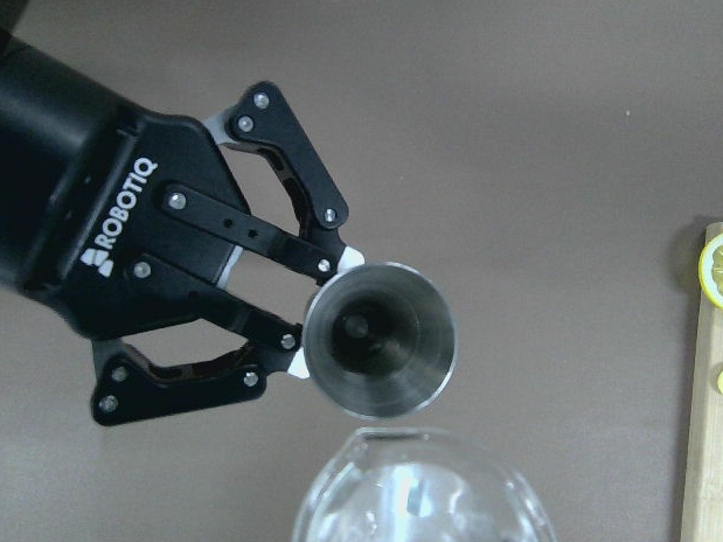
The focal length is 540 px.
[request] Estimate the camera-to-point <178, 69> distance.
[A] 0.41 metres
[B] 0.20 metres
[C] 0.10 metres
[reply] A
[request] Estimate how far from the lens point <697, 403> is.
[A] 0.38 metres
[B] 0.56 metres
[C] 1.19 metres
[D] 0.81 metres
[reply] A
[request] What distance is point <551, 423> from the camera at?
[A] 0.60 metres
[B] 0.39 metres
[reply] B
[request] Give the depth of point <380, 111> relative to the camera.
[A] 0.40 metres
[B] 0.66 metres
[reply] A
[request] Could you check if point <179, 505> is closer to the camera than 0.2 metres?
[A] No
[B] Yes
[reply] A
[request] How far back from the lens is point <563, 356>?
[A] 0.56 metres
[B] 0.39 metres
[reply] B
